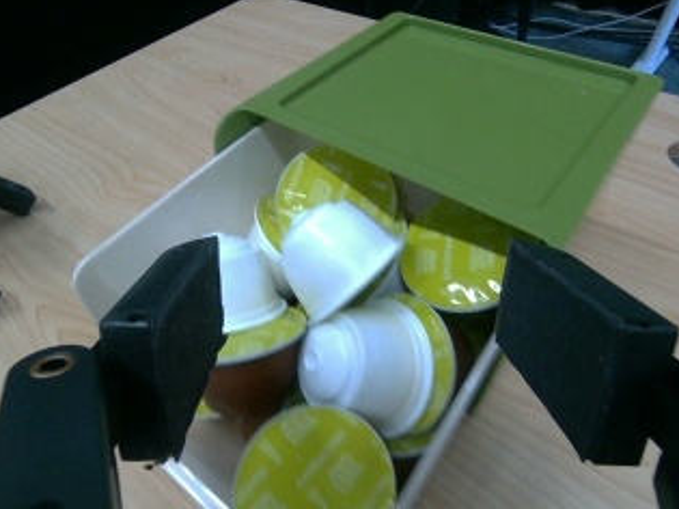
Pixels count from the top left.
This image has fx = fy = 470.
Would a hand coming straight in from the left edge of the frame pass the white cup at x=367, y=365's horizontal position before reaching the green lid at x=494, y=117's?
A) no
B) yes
B
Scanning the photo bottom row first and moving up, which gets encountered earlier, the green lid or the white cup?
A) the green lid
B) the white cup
B
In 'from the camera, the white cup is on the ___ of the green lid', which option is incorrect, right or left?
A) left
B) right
B
